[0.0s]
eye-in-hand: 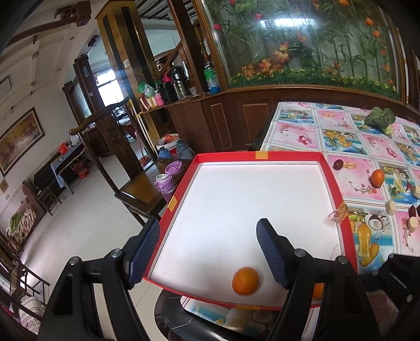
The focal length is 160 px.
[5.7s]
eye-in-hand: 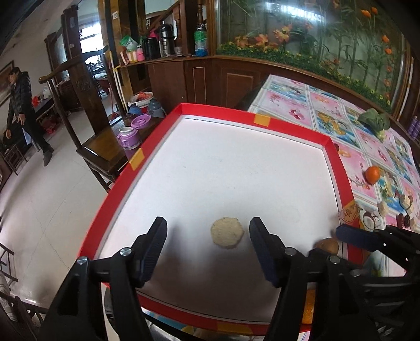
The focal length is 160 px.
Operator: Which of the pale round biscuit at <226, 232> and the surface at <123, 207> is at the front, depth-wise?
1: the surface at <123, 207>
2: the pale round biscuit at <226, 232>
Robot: 2: the pale round biscuit at <226, 232>
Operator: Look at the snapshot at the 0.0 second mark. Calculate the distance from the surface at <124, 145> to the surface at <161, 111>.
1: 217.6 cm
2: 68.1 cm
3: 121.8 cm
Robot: 3: 121.8 cm
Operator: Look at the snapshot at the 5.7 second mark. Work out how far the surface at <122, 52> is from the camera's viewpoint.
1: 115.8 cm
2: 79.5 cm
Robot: 1: 115.8 cm
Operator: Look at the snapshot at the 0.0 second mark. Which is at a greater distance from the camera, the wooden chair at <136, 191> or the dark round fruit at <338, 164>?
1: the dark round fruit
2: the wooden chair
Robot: 2: the wooden chair
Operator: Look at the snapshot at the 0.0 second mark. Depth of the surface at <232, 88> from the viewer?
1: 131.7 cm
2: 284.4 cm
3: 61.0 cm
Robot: 1: 131.7 cm
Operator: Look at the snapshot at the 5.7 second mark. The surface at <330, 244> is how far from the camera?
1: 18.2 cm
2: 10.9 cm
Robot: 2: 10.9 cm
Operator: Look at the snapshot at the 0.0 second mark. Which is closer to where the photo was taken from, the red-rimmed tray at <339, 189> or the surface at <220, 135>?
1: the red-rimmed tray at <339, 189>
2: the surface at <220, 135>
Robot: 1: the red-rimmed tray at <339, 189>
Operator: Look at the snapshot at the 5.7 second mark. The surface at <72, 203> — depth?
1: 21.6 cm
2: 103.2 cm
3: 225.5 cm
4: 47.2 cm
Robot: 2: 103.2 cm
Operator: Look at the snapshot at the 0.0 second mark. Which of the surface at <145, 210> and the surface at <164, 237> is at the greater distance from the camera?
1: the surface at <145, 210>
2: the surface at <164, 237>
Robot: 1: the surface at <145, 210>
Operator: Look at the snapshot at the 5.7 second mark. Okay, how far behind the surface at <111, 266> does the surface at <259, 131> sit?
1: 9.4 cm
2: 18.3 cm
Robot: 2: 18.3 cm
